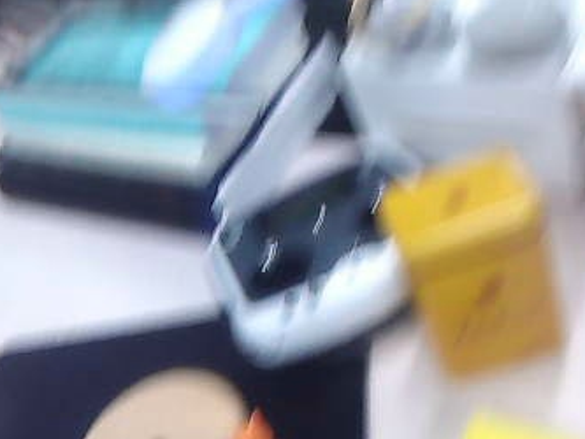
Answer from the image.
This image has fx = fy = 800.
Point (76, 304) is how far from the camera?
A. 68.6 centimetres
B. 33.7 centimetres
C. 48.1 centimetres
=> A
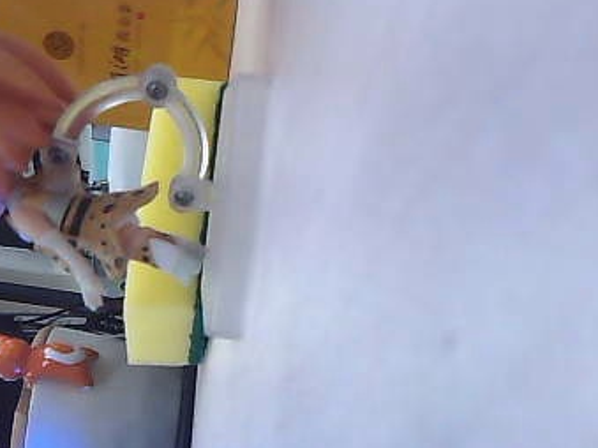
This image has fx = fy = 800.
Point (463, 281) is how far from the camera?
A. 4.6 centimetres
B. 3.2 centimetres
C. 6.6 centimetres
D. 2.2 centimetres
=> A
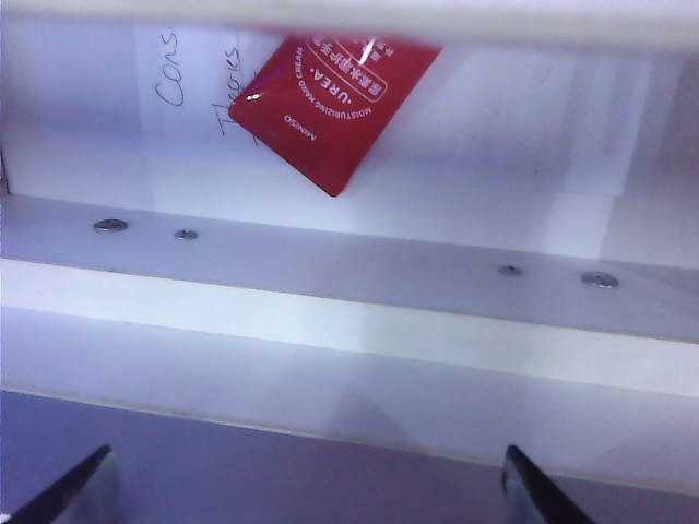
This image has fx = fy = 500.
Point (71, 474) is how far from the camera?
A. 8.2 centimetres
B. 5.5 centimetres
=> A
